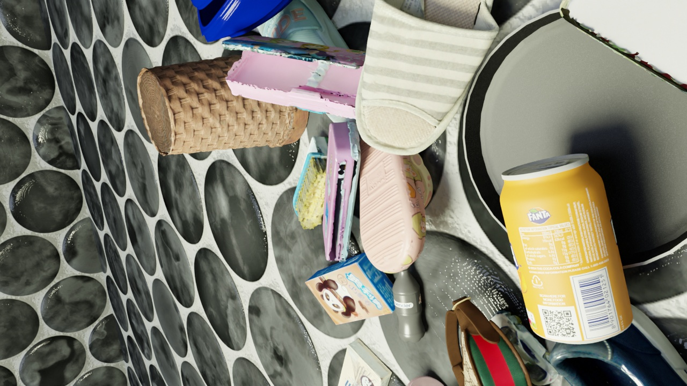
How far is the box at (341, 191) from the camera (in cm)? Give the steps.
Edge pixels: (345, 121), (336, 261)
Real size across the view: about 18.7 cm
Apparent size = sqrt((345 - 336)^2 + (261 - 121)^2) = 140 px
Focal length: about 490 px
Depth = focal length * real size / apparent size = 490 * 18.7 / 140 = 65.5 cm
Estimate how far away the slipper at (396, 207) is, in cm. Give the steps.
Edge pixels: (392, 154), (392, 273)
Real size across the view: about 14.3 cm
Apparent size = 273 - 154 = 119 px
Depth = focal length * real size / apparent size = 490 * 14.3 / 119 = 58.9 cm
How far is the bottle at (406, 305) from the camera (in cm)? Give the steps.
Edge pixels: (404, 270), (412, 341)
Real size across the view: about 9.6 cm
Apparent size = sqrt((412 - 404)^2 + (341 - 270)^2) = 71 px
Depth = focal length * real size / apparent size = 490 * 9.6 / 71 = 66.3 cm
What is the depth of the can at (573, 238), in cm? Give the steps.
Edge pixels: (543, 159), (585, 343)
Real size across the view: about 15.6 cm
Apparent size = sqrt((585 - 543)^2 + (343 - 159)^2) = 189 px
Depth = focal length * real size / apparent size = 490 * 15.6 / 189 = 40.4 cm
